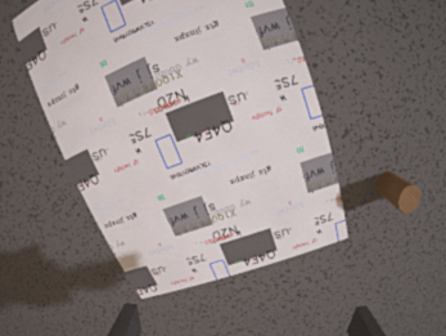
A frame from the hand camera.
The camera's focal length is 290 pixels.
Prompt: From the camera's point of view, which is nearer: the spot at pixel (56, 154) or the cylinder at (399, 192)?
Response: the cylinder at (399, 192)

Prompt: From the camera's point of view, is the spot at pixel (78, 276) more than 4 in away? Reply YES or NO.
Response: YES

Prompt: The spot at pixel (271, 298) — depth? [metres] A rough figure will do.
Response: 0.26 m

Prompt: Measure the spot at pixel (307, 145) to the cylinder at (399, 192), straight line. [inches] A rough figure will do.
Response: 3 in

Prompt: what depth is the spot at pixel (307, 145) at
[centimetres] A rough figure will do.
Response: 22 cm

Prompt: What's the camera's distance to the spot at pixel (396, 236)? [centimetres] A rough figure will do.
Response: 24 cm

